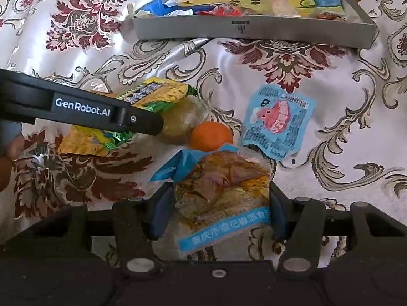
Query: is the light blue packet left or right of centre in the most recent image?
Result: right
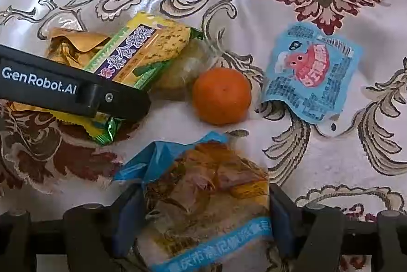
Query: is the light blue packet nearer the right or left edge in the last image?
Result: right
